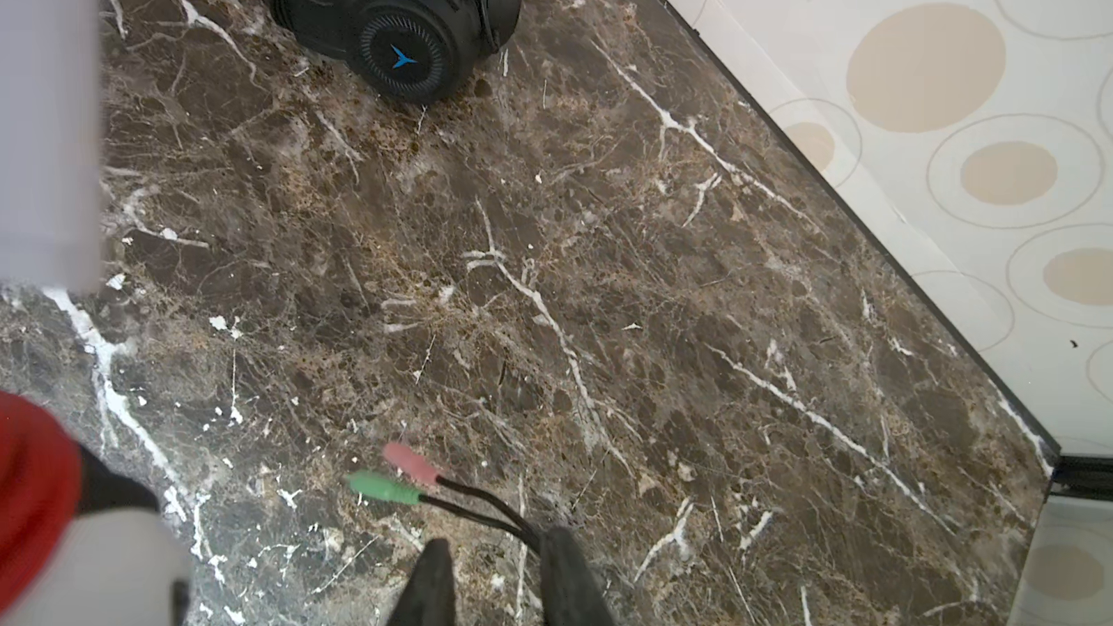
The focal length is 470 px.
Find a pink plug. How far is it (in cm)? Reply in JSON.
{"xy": [400, 457], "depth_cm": 30.1}
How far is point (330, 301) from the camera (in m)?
0.32
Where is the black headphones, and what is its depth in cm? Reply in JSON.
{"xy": [419, 10], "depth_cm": 29.2}
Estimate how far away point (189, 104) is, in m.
0.33
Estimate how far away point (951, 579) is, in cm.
39.9
